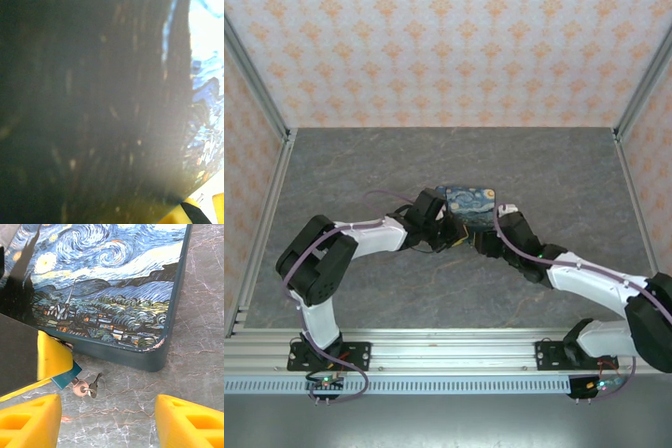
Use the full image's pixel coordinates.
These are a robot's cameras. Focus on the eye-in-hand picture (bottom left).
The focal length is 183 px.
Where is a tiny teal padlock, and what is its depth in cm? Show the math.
Pixel: (65, 377)
Opposite edges: (56, 384), (78, 365)
Apparent size = sqrt((78 - 56)**2 + (384 - 365)**2) = 29 px
True size ~ 2.6 cm
Distance from the camera = focal length * true size / apparent size = 183 * 2.6 / 29 = 16.4 cm
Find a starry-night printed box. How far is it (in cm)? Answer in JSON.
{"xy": [110, 284], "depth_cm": 13.0}
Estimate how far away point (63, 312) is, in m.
0.14
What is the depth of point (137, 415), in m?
0.17
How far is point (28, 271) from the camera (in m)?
0.17
